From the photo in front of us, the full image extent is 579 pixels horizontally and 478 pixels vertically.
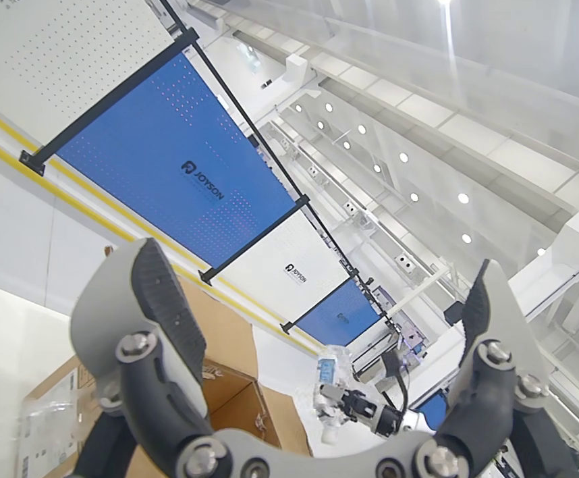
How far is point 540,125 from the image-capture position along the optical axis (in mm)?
7233

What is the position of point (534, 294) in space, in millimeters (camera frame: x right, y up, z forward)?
(5041, -1138, 6066)

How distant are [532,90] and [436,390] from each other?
7.30m

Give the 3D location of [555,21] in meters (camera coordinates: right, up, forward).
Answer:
(5.372, 4.476, 5.788)

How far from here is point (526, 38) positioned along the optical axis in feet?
21.16

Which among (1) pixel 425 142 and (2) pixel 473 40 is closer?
(2) pixel 473 40

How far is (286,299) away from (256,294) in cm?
41.5

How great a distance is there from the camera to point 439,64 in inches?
327.32

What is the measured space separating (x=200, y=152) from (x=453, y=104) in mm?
8530

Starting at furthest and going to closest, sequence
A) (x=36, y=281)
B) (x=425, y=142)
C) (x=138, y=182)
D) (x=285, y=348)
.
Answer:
(x=425, y=142), (x=285, y=348), (x=138, y=182), (x=36, y=281)

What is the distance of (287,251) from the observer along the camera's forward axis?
3186mm

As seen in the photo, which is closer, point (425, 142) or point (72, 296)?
point (72, 296)

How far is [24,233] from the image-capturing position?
1.50m

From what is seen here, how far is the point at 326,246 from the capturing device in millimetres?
3364

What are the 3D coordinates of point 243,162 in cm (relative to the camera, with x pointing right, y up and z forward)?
(-33.2, 56.8, 244.3)

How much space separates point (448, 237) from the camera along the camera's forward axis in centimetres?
920.0

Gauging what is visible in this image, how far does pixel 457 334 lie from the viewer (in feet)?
21.75

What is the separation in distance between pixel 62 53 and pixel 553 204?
29.429ft

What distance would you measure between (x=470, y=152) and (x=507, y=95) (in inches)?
68.23

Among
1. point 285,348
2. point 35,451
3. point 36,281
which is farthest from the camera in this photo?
point 285,348

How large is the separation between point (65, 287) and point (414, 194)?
32.129ft

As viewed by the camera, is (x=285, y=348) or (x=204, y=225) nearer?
(x=204, y=225)

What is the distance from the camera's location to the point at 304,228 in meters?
3.09
